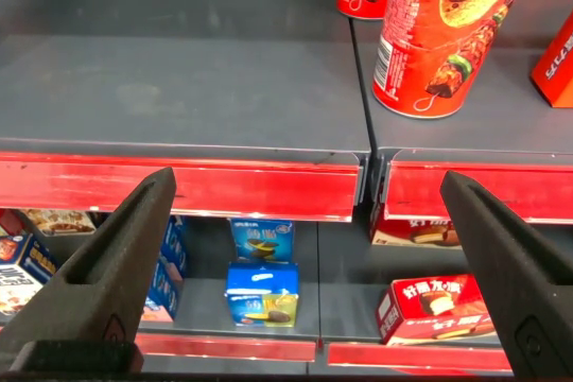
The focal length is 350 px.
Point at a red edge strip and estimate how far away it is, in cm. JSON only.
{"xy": [293, 348], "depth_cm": 55.3}
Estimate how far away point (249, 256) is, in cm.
59.7
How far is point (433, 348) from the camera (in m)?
0.53
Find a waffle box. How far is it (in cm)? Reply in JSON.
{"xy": [432, 309], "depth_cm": 45.9}
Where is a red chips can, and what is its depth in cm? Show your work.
Position in the image: (437, 37)
Opposite edges: (380, 42), (482, 62)
Apparent size = sqrt((482 - 380)^2 + (62 - 42)^2) = 104 px
Real size ≈ 6.4 cm
Distance from the camera = focal length * real size / apparent size = 350 * 6.4 / 104 = 21.5 cm
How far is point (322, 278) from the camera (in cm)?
60.1
